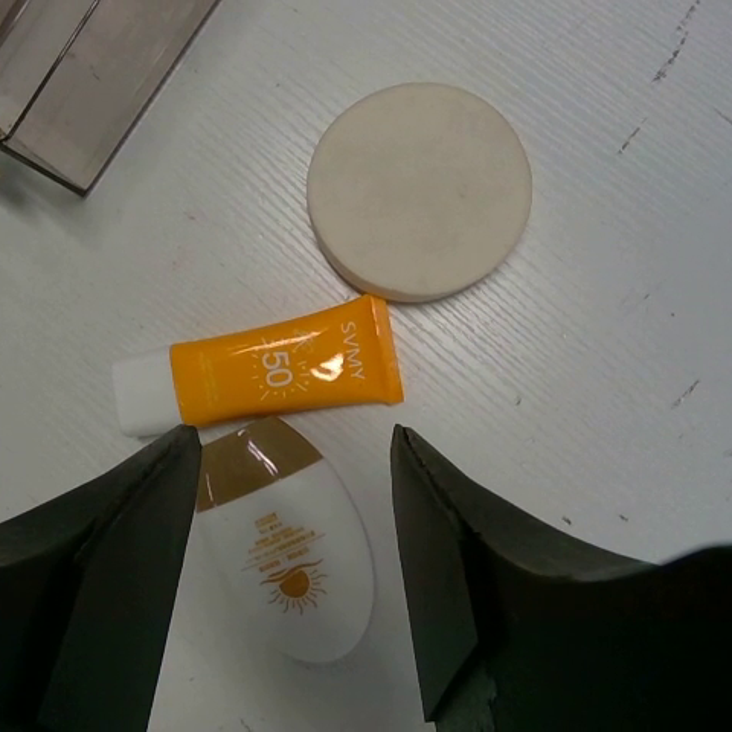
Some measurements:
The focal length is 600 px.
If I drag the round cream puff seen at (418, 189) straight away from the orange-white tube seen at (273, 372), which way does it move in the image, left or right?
right
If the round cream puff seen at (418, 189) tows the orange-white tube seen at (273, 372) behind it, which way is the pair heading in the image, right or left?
right
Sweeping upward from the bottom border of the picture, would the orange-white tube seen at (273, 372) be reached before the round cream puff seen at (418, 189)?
yes
